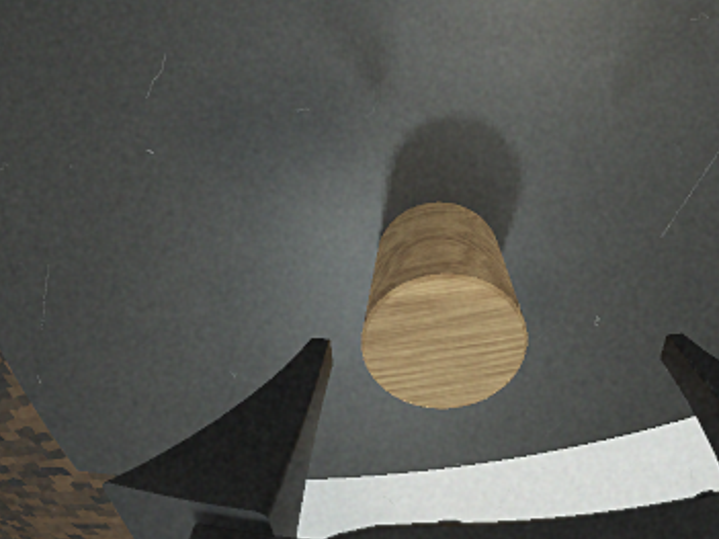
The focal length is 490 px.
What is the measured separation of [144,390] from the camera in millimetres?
263

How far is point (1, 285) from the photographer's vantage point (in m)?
0.246

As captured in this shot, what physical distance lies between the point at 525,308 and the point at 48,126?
24.1 centimetres

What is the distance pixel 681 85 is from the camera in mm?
157

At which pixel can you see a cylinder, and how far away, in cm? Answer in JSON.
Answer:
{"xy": [441, 310], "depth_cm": 14.1}

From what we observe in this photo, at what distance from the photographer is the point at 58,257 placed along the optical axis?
229 millimetres

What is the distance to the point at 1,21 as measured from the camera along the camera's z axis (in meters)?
0.176

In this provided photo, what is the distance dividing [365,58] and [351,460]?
0.688ft

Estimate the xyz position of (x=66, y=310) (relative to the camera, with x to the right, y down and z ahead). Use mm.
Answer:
(-166, 26, 245)

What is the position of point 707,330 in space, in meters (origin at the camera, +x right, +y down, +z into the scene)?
(0.177, 0.035, 0.206)

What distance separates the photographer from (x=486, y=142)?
0.589ft

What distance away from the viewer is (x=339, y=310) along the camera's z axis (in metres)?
0.221

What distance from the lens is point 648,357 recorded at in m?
0.216
